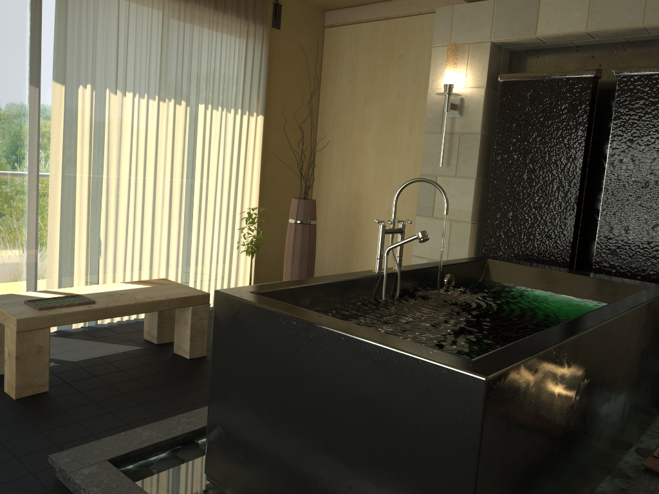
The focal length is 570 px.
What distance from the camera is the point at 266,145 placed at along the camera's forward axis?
4940 millimetres

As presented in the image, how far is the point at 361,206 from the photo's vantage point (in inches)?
199

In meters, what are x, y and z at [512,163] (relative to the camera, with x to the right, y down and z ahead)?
(1.22, -0.50, 3.79)

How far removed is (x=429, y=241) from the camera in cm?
422

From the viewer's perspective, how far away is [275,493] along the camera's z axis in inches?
73.9

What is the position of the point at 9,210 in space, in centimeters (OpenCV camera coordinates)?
(-204, -18, 364)

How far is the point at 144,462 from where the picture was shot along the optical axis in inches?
88.6

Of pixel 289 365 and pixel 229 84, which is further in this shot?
pixel 229 84

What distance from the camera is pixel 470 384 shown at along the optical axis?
1.39 meters

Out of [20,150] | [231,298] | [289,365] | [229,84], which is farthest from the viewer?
[229,84]

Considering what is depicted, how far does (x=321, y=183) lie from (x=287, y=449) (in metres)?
3.73

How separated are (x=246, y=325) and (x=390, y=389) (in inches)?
23.8

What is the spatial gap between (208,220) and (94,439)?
2336 mm

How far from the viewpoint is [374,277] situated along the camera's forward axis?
2.62 metres

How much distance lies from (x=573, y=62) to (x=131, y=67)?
2977mm

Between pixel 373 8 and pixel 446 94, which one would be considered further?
pixel 373 8

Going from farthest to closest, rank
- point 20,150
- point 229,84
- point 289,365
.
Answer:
point 229,84
point 20,150
point 289,365

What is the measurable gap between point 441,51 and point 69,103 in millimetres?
2543

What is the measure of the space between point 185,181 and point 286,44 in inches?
61.8

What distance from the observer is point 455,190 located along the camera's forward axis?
407 cm

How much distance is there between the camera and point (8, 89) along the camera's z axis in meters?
3.54

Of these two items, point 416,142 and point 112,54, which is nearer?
point 112,54

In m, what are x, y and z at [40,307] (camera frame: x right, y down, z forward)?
(-1.45, 0.35, 2.86)
